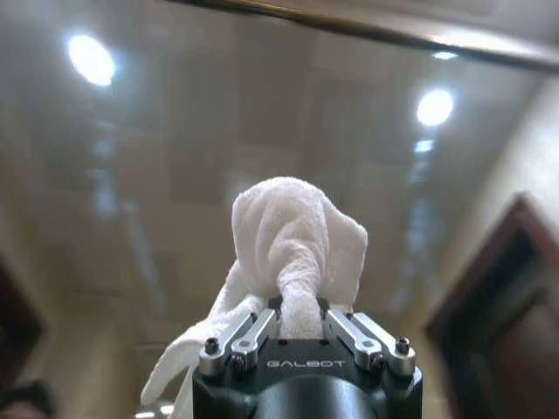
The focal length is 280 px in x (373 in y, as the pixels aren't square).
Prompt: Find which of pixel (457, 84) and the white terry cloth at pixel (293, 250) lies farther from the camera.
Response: pixel (457, 84)

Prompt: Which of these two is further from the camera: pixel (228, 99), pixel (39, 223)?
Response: pixel (39, 223)

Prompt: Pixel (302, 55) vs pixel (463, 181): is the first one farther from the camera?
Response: no

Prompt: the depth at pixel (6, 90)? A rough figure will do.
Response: approximately 101 centimetres

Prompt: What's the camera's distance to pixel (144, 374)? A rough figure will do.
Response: approximately 206 centimetres

